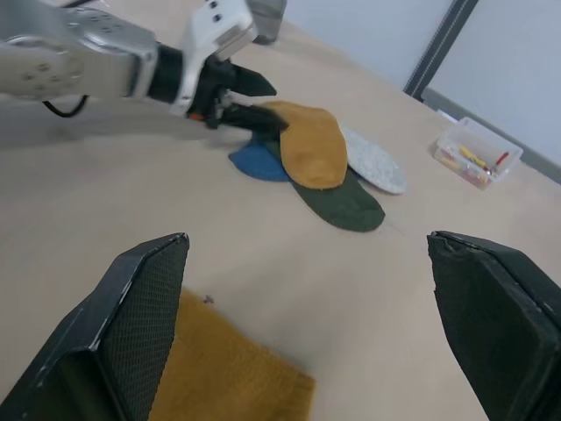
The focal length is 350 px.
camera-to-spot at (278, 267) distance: 27.5 centimeters
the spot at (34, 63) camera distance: 22.0 centimeters
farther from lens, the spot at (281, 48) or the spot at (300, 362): the spot at (281, 48)
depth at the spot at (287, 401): 20.0 centimeters
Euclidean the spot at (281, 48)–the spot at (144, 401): 65.6 centimeters
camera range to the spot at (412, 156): 48.2 centimeters
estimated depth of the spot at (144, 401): 6.9 centimeters
